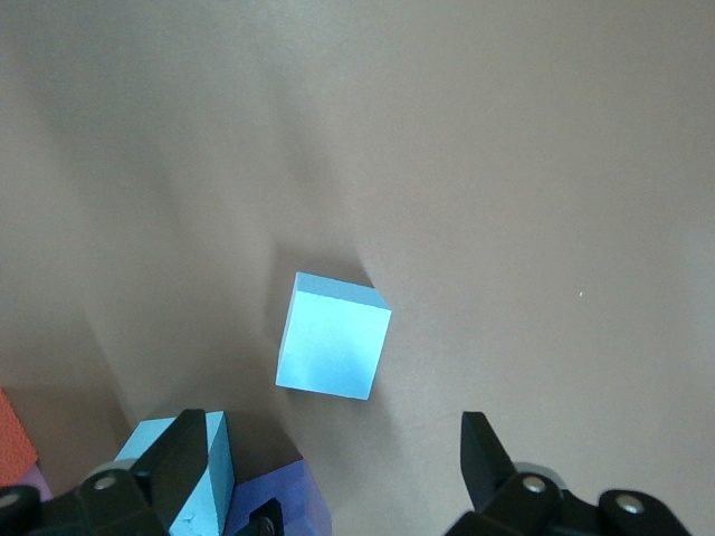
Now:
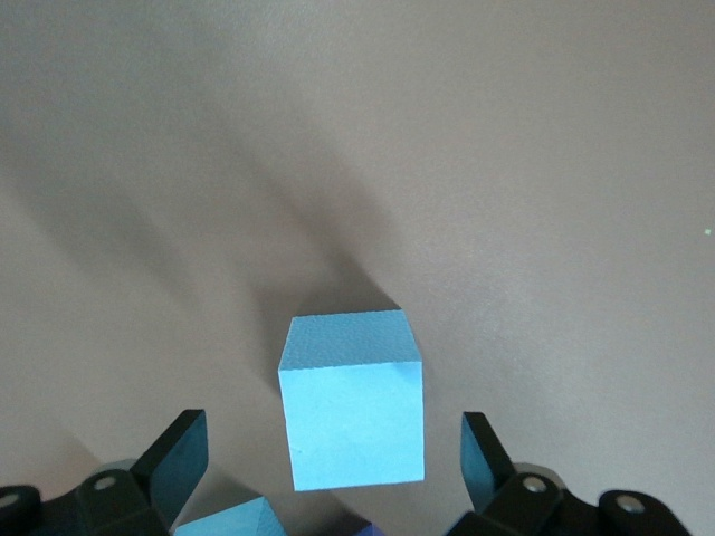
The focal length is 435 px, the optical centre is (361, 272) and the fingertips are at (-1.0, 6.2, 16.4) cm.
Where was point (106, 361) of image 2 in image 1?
[140, 262]
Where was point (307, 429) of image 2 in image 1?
[301, 339]
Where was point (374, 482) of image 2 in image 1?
[333, 393]
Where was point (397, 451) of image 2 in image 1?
[357, 374]
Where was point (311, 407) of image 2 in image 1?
[309, 323]
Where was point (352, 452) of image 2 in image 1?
[326, 366]
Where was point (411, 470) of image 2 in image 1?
[361, 391]
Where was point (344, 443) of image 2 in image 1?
[323, 358]
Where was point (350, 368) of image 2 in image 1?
[345, 302]
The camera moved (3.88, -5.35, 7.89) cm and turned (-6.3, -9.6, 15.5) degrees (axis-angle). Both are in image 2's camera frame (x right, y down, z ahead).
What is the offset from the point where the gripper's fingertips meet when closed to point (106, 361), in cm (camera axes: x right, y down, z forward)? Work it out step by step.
In image 1: (140, 262)
Lens distortion: small
Corrected for the turn = (140, 262) rotated by (6.3, 9.6, -15.5) degrees = (223, 263)
Parallax in x = 223 - 106 = 117 px
Pixels from centre = 223 - 361 = -138 px
Depth = (focal length * move right - pixels from centre * move ahead) / parallax = (435 * 3.88 - (-138) * 7.89) / 117 = (1687.8 - (-1088.82)) / 117 = 2776.62 / 117 = 23.7 cm
Right of the camera: about -14.0 cm
Down from the camera: about 4.9 cm
From the fingertips = (right, down, depth) - fingertips = (-14.0, 4.9, 23.7) - (-1.0, 6.2, 16.4) = (-13.0, -1.3, 7.3) cm
Between the fingers? no
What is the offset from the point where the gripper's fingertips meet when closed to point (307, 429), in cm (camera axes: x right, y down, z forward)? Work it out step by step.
In image 1: (301, 339)
Lens distortion: small
Corrected for the turn = (301, 339) rotated by (6.3, 9.6, -15.5) degrees = (387, 294)
Parallax in y = 294 - 429 = -135 px
Pixels from centre = 294 - 272 = 22 px
Depth = (focal length * move down - pixels from centre * move ahead) / parallax = (435 * (-5.35) - 22 * 7.89) / (-135) = (-2327.25 - 173.58) / (-135) = -2500.83 / (-135) = 18.5 cm
Right of the camera = (x - centre x) * depth / focal length = (307 - 361) * 18.5 / 435 = -2.3 cm
Down from the camera = (y - centre y) * depth / focal length = (429 - 272) * 18.5 / 435 = 6.7 cm
From the fingertips = (right, down, depth) - fingertips = (-2.3, 6.7, 18.5) - (-1.0, 6.2, 16.4) = (-1.3, 0.5, 2.1) cm
Between the fingers? no
